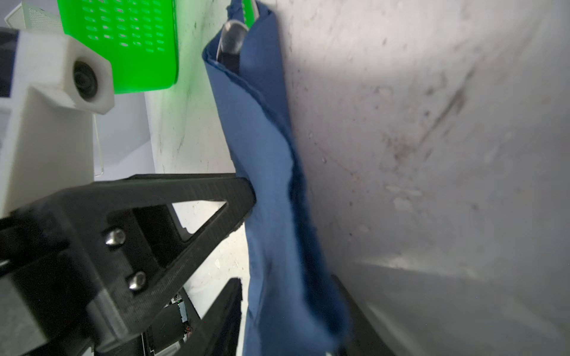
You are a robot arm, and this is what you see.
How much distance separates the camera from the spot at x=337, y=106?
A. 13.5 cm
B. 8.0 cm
B. 8.0 cm
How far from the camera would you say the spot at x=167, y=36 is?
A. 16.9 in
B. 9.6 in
B. 9.6 in
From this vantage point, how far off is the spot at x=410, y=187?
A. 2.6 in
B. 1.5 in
A. 2.6 in
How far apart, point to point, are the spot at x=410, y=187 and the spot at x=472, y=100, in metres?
0.027 m
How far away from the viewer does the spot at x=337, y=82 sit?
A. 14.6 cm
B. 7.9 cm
B. 7.9 cm
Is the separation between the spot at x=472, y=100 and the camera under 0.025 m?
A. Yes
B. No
B. No
